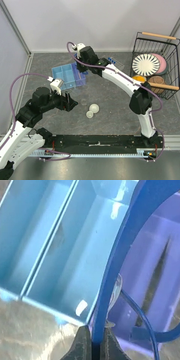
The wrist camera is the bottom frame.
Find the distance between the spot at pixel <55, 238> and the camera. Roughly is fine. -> About 31cm.
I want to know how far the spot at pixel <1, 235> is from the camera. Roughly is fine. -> It's about 35cm away.
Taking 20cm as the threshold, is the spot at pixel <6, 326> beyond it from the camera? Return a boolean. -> True
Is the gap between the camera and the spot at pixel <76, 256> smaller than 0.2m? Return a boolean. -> False
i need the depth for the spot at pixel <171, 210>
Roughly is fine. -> Around 33cm.
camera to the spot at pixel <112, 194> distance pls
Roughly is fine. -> 36cm or so.
